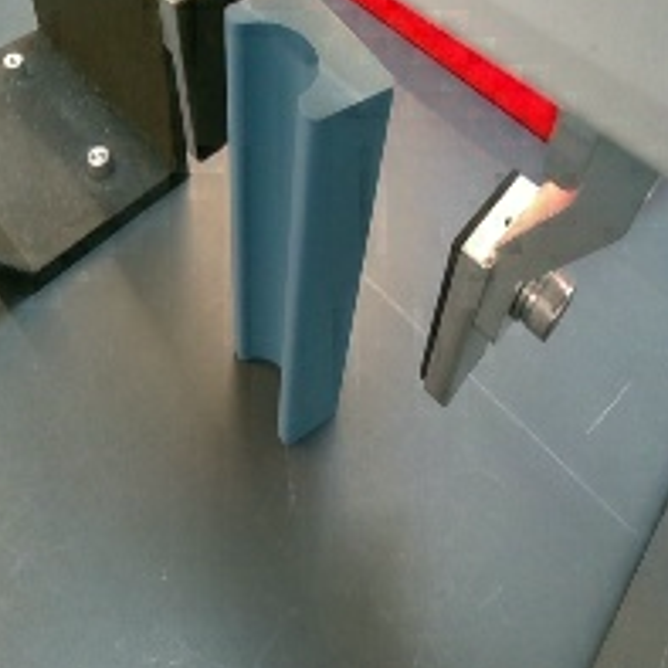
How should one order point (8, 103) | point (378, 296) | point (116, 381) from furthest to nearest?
point (8, 103)
point (378, 296)
point (116, 381)

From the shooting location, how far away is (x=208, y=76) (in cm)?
15.7

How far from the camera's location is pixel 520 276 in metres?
0.108

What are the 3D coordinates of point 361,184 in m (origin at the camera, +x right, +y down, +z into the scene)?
(0.006, -0.026, 0.126)

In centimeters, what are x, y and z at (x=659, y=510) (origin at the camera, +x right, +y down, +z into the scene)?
(11.2, 4.6, 18.9)

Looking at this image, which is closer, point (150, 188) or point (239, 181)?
point (239, 181)

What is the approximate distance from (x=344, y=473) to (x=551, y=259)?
0.099m

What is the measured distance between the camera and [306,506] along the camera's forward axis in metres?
0.173

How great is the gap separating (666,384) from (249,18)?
0.625 ft

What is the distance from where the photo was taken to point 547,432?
199mm

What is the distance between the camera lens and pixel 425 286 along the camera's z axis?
226 millimetres

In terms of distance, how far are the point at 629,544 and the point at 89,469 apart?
7.07 inches

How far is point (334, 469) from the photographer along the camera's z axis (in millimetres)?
181

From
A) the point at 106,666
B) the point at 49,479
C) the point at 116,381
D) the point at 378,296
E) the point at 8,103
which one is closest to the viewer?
the point at 106,666

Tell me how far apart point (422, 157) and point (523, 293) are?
162mm

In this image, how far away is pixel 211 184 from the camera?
0.240m

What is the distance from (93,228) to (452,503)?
160 mm

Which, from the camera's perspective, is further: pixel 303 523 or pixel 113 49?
pixel 113 49

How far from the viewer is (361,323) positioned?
0.695 ft

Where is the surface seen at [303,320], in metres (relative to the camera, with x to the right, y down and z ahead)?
(-0.008, -0.003, 0.144)

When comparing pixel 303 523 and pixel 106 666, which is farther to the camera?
pixel 303 523

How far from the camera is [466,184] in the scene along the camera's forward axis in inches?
10.25

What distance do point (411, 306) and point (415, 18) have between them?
156mm
